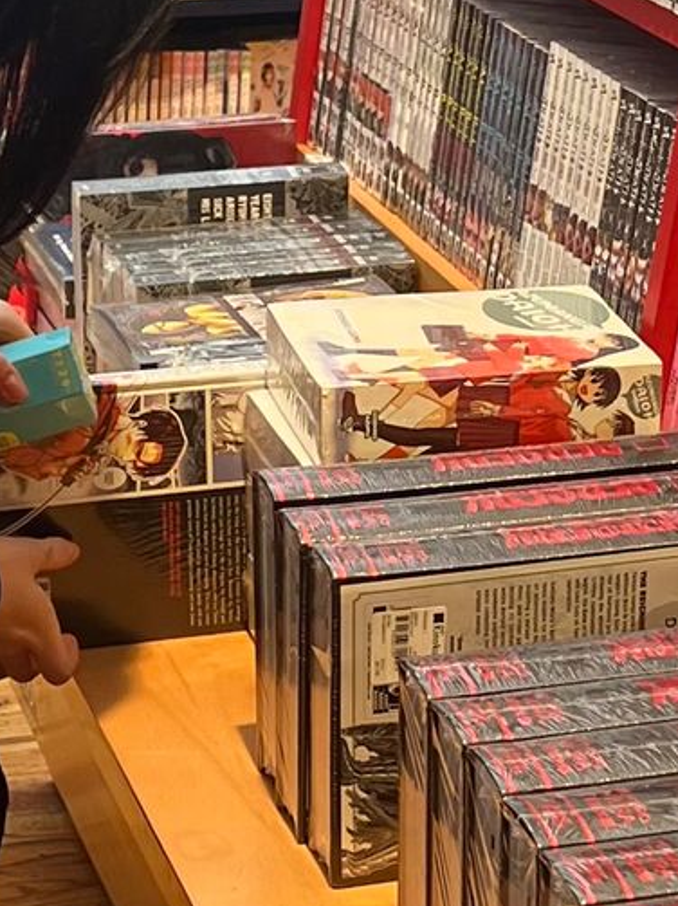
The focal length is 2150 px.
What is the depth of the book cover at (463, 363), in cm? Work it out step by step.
Opposite edges: (268, 383), (661, 363)
Physical span ≈ 30.7 cm
Span in the image = √((661 − 268)² + (383 − 363)²) = 394 px
Distance = focal length × physical span / span in the image = 2150 × 30.7 / 394 = 167.5 cm
